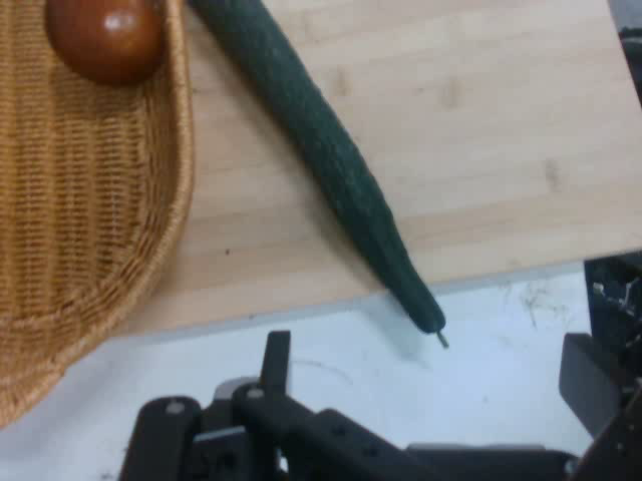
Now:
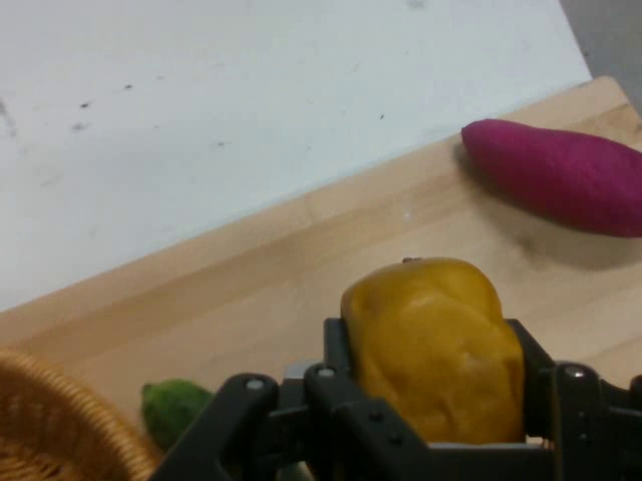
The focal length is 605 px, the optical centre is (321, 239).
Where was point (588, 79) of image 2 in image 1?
out of view
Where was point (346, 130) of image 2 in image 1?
out of view
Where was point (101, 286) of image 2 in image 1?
out of view
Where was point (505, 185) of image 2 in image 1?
out of view
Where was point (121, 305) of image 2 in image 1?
out of view
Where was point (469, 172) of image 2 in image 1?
out of view
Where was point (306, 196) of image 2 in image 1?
out of view
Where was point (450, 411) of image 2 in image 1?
out of view
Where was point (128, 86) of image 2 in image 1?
out of view
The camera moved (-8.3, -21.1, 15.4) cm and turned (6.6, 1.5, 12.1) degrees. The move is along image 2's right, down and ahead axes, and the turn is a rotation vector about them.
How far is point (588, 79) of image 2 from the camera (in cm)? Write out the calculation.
Match in image 1: out of view, so can't triangulate
Depth ~ 36.7 cm
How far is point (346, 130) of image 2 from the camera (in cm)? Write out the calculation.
Match in image 1: out of view, so can't triangulate
Depth ~ 36.8 cm
